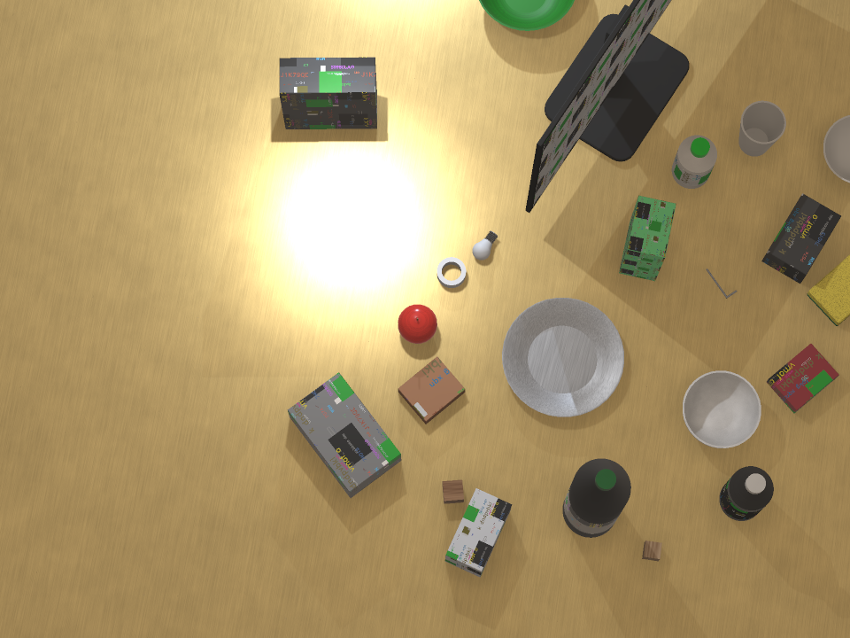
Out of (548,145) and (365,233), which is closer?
(548,145)

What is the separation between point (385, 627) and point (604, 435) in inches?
18.37

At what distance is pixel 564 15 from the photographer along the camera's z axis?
12.175 feet

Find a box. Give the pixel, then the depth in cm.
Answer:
(802, 378), 359.3 cm

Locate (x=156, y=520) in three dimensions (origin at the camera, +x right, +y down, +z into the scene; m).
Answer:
(-0.428, 0.321, 3.565)

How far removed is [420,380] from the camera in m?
3.59

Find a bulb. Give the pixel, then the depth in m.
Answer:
[484, 246], 3.642 m

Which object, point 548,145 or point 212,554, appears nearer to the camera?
point 548,145

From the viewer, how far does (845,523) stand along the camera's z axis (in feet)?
11.71

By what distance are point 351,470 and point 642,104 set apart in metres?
0.79

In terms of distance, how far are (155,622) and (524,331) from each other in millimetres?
750

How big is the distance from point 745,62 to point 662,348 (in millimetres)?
513

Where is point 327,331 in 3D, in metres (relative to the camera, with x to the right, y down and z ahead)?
(-0.159, 0.021, 3.637)

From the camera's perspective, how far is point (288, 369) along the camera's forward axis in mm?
3623

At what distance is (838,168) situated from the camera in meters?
3.69

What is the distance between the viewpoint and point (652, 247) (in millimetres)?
3516

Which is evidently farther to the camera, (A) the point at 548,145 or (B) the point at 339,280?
(B) the point at 339,280

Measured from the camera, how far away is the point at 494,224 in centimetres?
368.0

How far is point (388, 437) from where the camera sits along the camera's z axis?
11.586 ft
